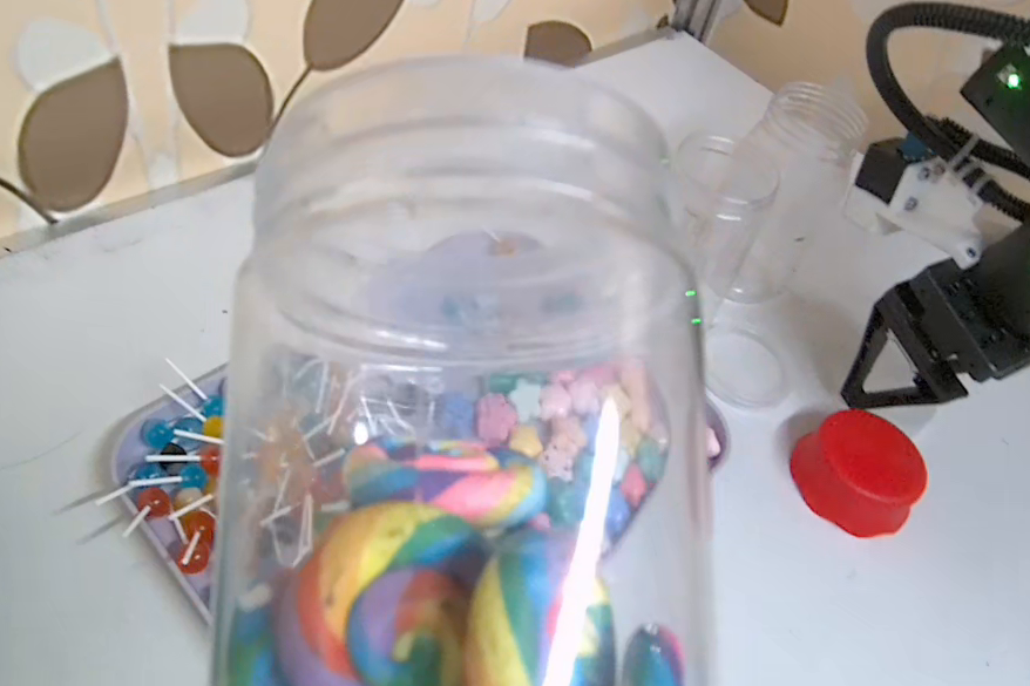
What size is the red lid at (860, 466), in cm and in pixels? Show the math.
True span ≈ 7.0 cm
Edges: (827, 520), (889, 422)
Span in the image = √((889 - 827)² + (520 - 422)²) = 116 px
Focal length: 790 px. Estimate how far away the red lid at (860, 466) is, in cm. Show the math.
Depth = focal length × true span / span in the image = 790 × 7.0 / 116 = 47.7 cm
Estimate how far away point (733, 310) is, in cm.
56.2
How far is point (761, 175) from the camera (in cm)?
46.6
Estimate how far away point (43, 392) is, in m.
0.43
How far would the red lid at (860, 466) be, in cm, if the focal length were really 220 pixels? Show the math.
Depth = focal length × true span / span in the image = 220 × 7.0 / 116 = 13.3 cm
